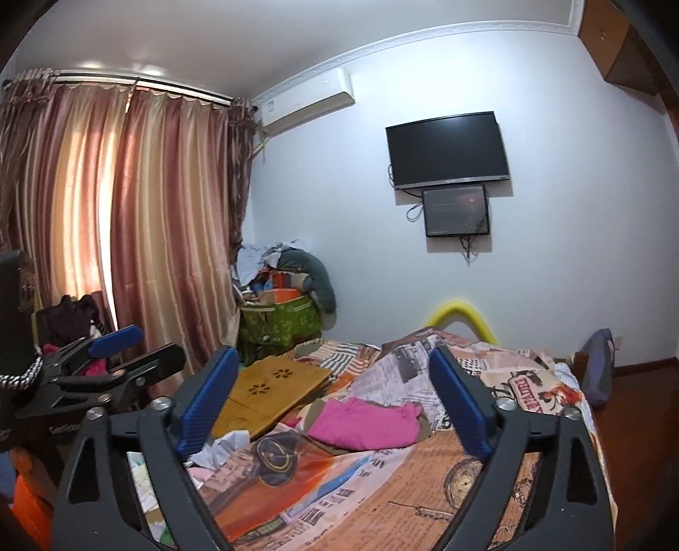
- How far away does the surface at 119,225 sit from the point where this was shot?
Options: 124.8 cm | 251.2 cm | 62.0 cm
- 124.8 cm
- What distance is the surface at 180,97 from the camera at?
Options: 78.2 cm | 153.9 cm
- 153.9 cm
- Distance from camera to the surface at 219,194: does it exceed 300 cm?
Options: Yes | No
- No
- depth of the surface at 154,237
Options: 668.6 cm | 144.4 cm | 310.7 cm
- 144.4 cm
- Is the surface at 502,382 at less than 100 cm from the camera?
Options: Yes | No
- Yes
